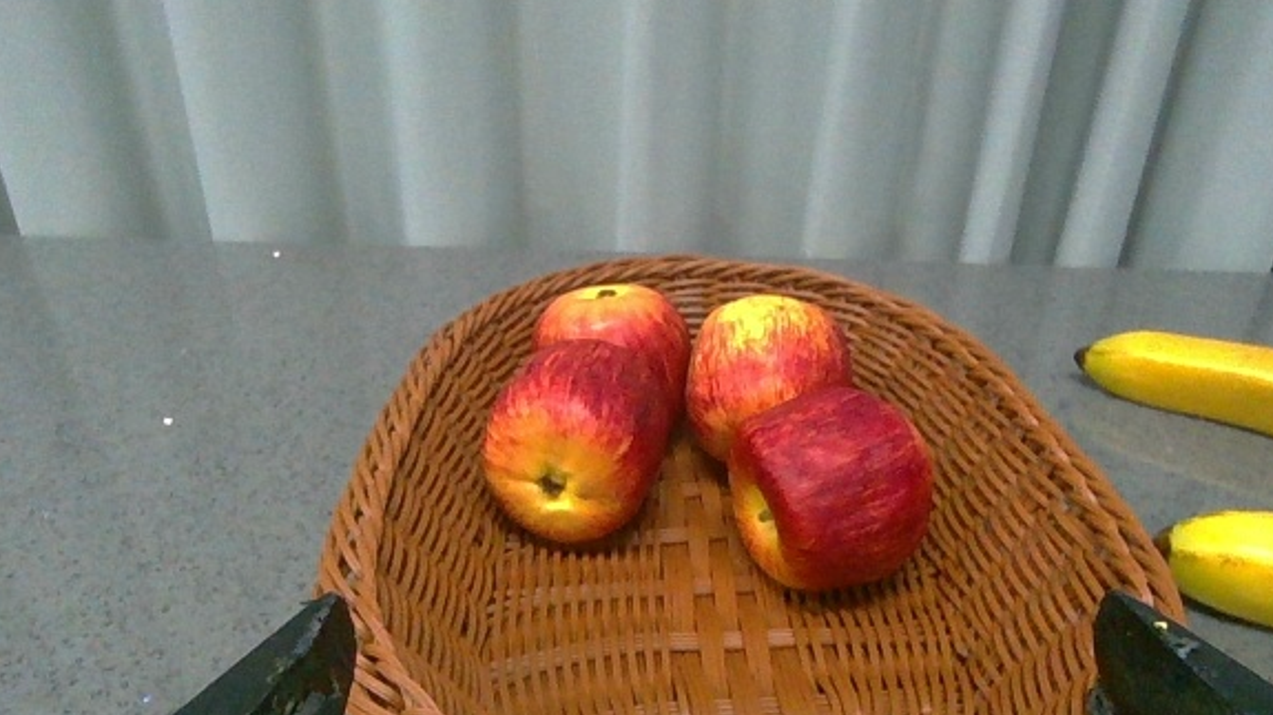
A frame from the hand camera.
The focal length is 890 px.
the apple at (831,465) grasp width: 2.8 inches
